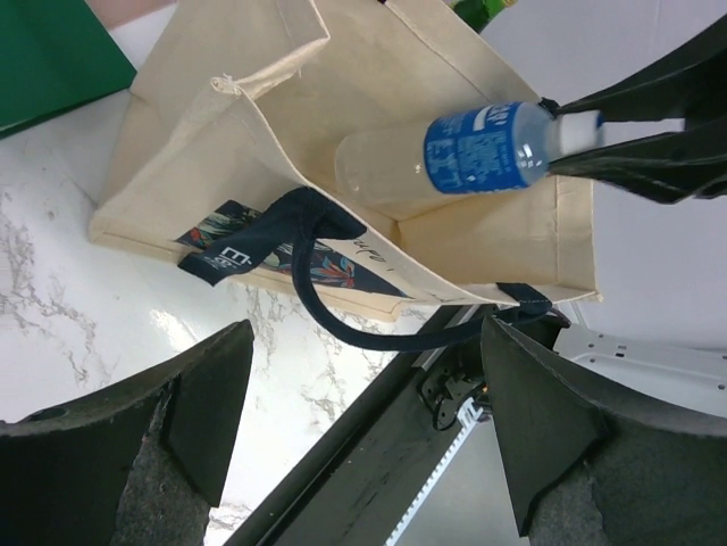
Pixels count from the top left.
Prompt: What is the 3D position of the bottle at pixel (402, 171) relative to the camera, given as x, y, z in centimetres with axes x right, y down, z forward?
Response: (2.6, -8.1, 35.0)

